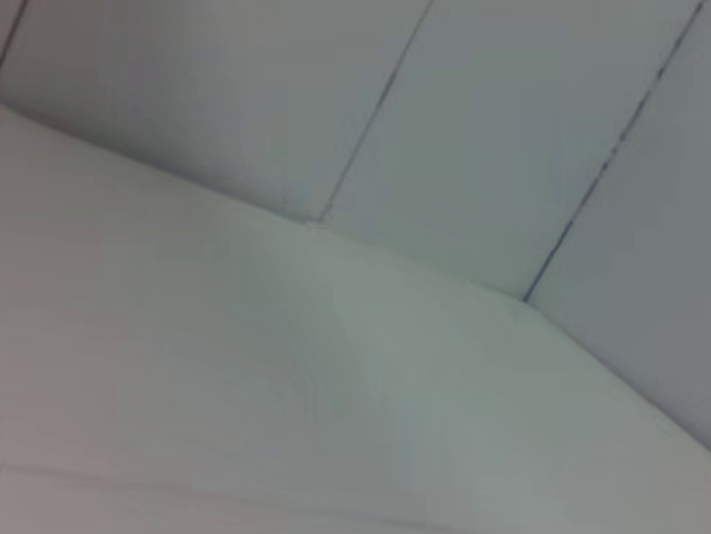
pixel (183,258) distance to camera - 74.2 cm
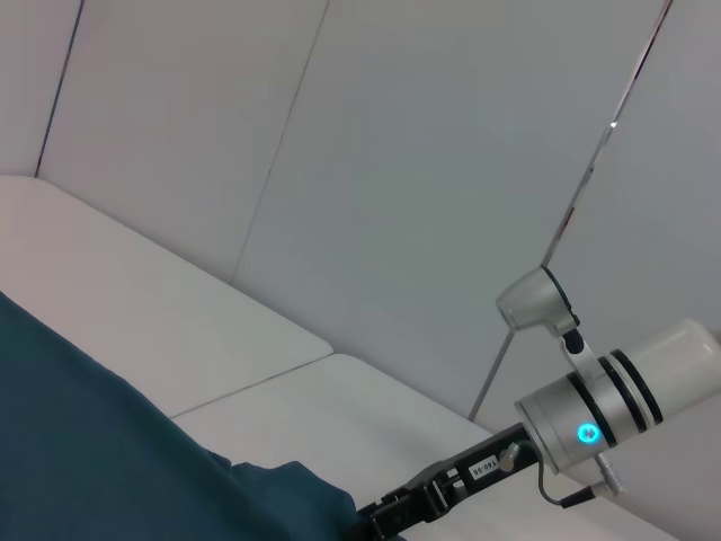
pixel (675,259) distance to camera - 74.1 cm
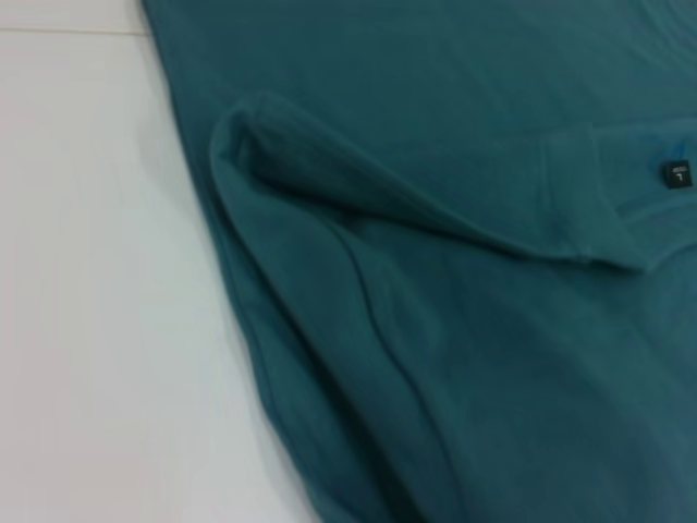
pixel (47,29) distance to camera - 27.9 cm
